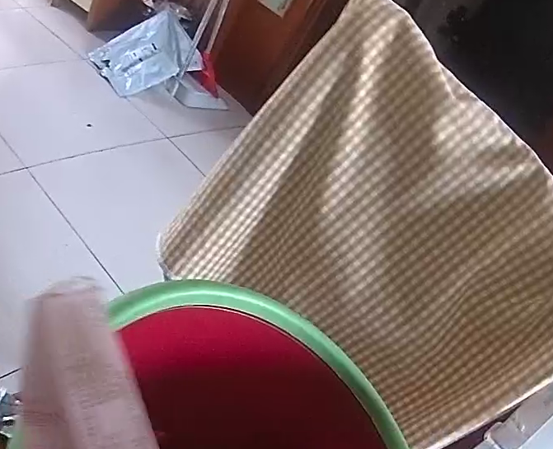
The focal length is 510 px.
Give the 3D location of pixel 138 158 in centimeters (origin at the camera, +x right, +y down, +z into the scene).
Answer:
(-45.5, -23.2, 167.4)

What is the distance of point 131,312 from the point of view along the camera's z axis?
0.241m

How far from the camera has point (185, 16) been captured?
2.105m

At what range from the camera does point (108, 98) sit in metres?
1.864

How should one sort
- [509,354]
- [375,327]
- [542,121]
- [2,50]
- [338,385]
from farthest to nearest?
[542,121], [2,50], [375,327], [509,354], [338,385]

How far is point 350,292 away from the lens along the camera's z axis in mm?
510

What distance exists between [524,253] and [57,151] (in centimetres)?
143.0

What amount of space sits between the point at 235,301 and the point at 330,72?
0.277 m

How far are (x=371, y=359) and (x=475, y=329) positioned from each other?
11.7 cm

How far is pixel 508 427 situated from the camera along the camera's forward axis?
17.05 inches

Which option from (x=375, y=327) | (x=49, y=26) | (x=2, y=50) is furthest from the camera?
(x=49, y=26)

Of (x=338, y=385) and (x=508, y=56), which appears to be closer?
(x=338, y=385)

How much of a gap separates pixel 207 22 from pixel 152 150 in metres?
0.658

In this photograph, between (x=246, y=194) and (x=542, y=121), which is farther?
(x=542, y=121)

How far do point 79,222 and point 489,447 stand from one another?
119.9cm

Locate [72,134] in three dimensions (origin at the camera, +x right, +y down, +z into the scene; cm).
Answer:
(-66.1, -32.6, 160.1)

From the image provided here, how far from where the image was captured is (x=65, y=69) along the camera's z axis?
6.190 feet

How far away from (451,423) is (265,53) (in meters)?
1.957

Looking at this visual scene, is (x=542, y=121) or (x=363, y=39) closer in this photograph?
(x=363, y=39)

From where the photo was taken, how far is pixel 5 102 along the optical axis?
1565 millimetres

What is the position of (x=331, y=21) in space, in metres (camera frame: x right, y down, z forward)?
(0.281, -0.884, 2.079)

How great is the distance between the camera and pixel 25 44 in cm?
191.5

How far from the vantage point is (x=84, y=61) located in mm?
1993
